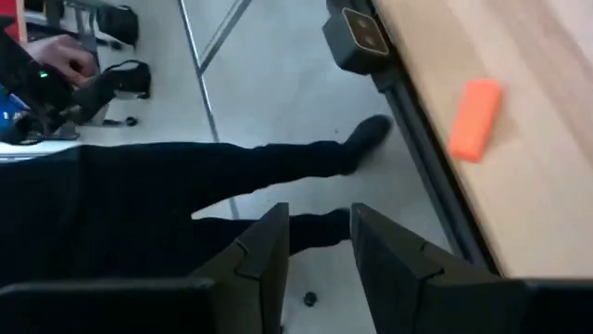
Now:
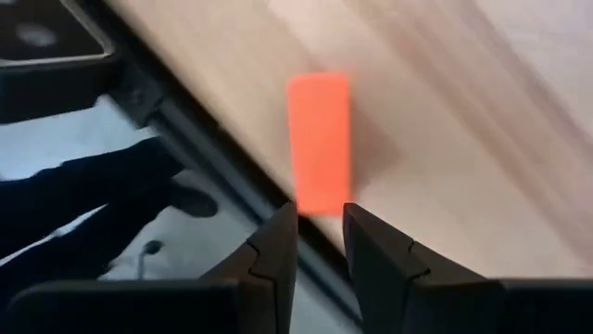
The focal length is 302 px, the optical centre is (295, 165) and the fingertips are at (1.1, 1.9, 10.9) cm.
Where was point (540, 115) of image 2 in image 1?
out of view
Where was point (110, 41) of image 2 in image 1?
[388, 48]
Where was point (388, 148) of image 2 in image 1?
[513, 128]
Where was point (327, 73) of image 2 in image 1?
[490, 80]
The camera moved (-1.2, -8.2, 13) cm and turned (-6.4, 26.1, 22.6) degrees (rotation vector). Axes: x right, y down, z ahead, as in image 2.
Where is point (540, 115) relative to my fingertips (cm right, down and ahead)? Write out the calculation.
Match in image 1: out of view, so can't triangulate
Depth by eye ≈ 9.8 cm
Right of the camera = (x - centre x) · depth / focal length = (540 - 295) · 9.8 / 302 = 8.0 cm
Down from the camera = (y - centre y) · depth / focal length = (115 - 165) · 9.8 / 302 = -1.6 cm
Offset = (right, down, depth) - fingertips = (8.0, -1.6, 9.8) - (1.1, 1.9, 10.9) = (6.9, -3.5, -1.1) cm
Would closing now pinch that exact spot? no
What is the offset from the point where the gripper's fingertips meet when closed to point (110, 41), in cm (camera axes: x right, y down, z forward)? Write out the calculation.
Match in image 1: (388, 48)
Lens distortion: small
Corrected for the turn = (388, 48) rotated by (6.4, -26.1, -22.6) degrees = (190, 7)
Disparity in x = 190 - 110 = 80 px
Pixels from centre = 190 - 295 = -105 px
Depth = (focal length · move right - pixels from centre · move ahead) / disparity = (302 · (-1.2) - (-105) · 13) / 80 = (-362.4 - (-1365)) / 80 = 1002.6 / 80 = 12.5 cm
Right of the camera = (x - centre x) · depth / focal length = (110 - 295) · 12.5 / 302 = -7.7 cm
Down from the camera = (y - centre y) · depth / focal length = (41 - 165) · 12.5 / 302 = -5.1 cm
Offset = (right, down, depth) - fingertips = (-7.7, -5.1, 12.5) - (1.1, 1.9, 10.9) = (-8.8, -7.0, 1.6) cm
Would closing now pinch that exact spot? no
